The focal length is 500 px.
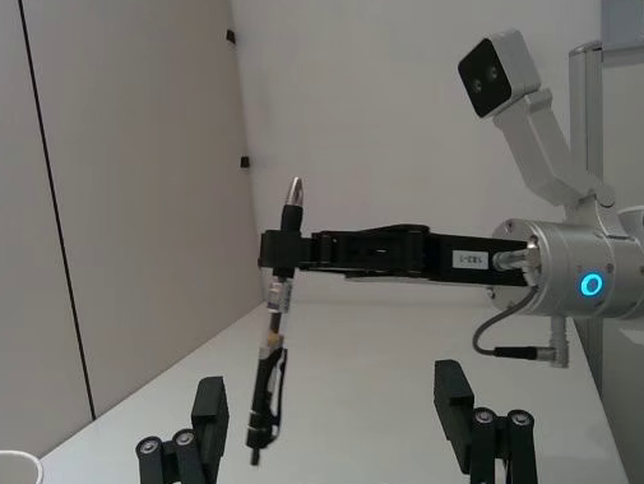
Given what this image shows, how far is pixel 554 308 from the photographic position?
293 millimetres

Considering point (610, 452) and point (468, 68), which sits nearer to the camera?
point (468, 68)

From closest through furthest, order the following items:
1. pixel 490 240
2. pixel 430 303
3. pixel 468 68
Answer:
1. pixel 490 240
2. pixel 468 68
3. pixel 430 303

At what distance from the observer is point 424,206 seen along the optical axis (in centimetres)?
75.1

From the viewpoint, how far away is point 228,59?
77.6 cm

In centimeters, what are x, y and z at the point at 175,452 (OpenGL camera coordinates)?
(-4.5, -6.4, -15.5)

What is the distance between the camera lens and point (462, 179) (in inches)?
28.40

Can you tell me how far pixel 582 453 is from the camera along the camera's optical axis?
1.436 ft

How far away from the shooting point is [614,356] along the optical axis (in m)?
0.859

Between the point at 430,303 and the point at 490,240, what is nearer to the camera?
the point at 490,240

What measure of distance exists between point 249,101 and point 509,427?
733mm

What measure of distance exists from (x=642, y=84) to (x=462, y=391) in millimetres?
784

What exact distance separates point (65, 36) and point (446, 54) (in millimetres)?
477

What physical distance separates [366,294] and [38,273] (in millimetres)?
524

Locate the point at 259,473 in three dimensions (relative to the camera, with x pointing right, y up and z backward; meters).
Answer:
(-0.054, -0.197, -0.436)

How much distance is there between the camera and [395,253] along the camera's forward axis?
0.802 ft

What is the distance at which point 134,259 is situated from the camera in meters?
0.593

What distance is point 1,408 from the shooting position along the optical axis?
17.31 inches

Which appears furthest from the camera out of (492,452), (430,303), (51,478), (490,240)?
(430,303)

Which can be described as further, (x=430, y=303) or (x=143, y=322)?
(x=430, y=303)

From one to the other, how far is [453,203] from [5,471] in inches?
24.11

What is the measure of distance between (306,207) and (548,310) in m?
0.555

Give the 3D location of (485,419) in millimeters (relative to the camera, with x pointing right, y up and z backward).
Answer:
(51, -55, -159)
